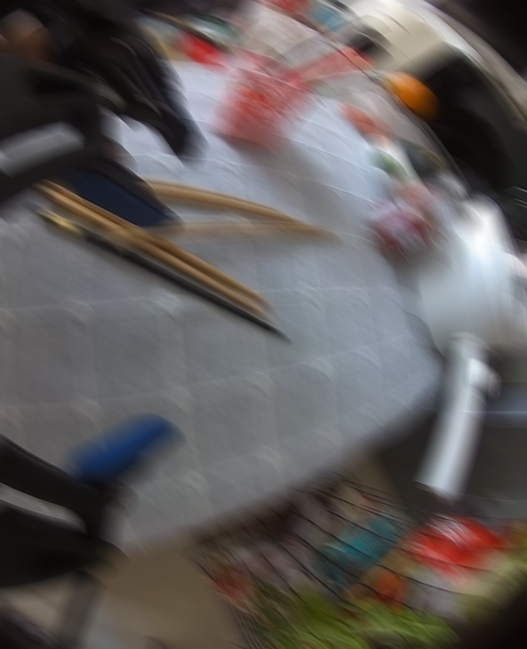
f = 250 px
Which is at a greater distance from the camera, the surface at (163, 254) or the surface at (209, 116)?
surface at (209, 116)

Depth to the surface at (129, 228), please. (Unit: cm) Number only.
17.5

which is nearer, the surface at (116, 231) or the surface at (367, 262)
surface at (116, 231)

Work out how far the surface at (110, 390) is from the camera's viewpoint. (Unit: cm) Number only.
15.9

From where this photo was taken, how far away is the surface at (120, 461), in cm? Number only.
7.0

